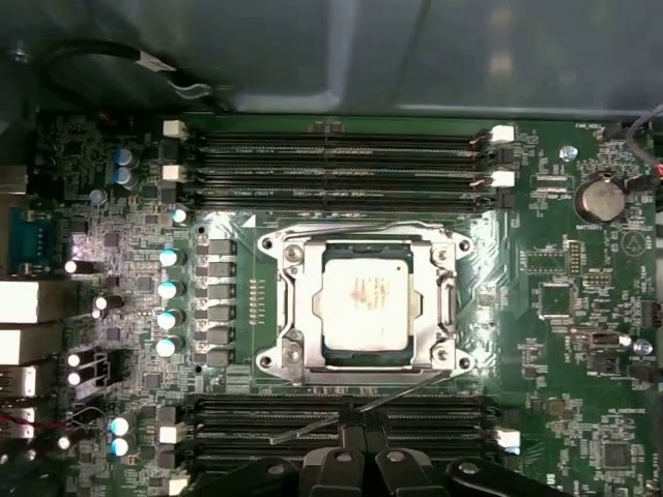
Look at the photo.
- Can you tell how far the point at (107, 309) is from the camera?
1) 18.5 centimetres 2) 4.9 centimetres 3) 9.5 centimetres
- 1)
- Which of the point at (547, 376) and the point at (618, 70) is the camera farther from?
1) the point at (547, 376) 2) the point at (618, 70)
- 1)
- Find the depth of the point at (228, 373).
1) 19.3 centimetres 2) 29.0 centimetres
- 1)
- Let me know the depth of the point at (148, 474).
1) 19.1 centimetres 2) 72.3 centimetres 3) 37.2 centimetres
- 1)
